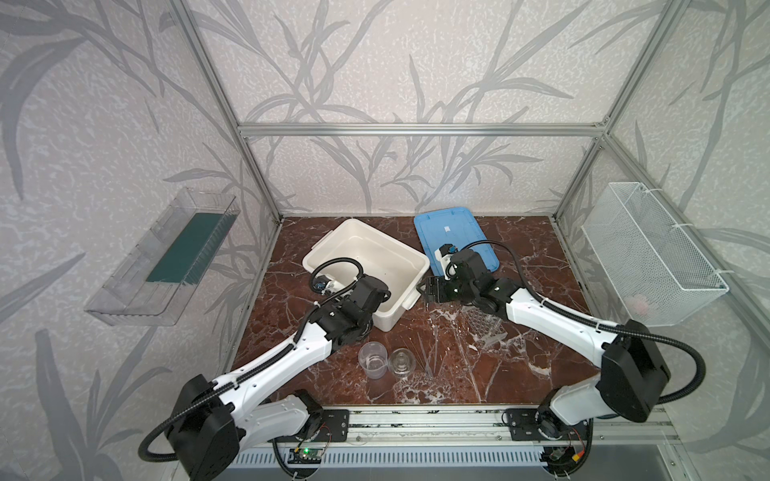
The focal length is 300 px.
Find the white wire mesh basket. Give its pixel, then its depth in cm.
(658, 272), 64.4 cm
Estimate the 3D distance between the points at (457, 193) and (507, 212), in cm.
25.9
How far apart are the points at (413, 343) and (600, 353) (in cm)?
53.4
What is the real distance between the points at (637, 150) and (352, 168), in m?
0.914
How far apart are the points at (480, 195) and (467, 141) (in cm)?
26.2
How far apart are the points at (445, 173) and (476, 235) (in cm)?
27.1
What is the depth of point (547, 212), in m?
1.277
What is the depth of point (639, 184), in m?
0.809
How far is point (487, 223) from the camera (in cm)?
121.5
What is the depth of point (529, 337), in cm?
90.8
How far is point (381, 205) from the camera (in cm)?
124.6
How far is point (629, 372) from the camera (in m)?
0.425
